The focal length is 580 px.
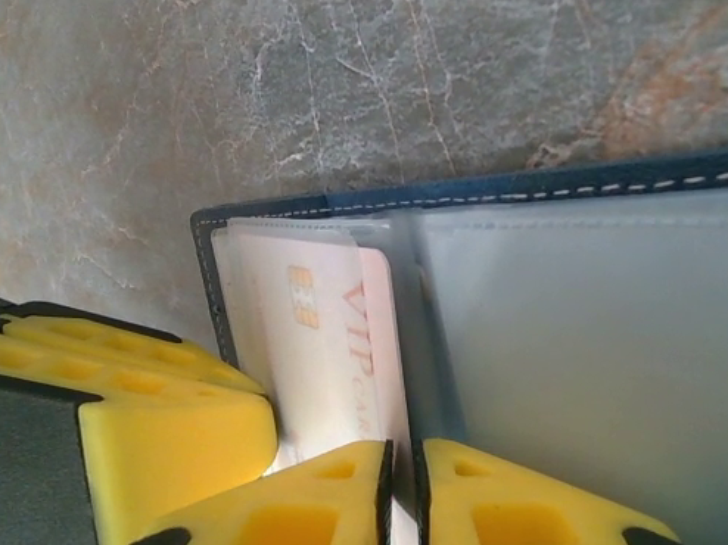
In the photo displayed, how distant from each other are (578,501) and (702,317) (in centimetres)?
2.6

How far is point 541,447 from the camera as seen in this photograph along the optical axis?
8.5cm

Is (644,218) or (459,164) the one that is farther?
(459,164)

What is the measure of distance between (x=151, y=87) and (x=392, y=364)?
0.11m

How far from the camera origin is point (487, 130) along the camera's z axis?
8.0 centimetres

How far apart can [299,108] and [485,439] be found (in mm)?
69

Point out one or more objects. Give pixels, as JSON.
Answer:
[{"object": "wide clear sleeve page", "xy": [632, 357]}]

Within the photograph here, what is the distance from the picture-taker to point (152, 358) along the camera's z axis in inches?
5.37

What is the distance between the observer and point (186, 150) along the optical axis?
0.15 metres

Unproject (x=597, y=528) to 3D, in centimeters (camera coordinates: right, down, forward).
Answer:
(2.6, 2.8, 6.3)

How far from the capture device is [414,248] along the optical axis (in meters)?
0.10

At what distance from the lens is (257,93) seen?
12.0 cm

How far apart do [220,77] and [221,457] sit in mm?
82

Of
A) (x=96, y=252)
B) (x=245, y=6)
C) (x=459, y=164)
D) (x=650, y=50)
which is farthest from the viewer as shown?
(x=96, y=252)

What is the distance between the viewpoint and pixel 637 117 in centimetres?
6.4

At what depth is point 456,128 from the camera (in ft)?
0.28

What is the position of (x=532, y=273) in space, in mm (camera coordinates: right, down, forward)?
(23, 0, 79)

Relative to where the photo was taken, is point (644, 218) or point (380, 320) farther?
point (380, 320)
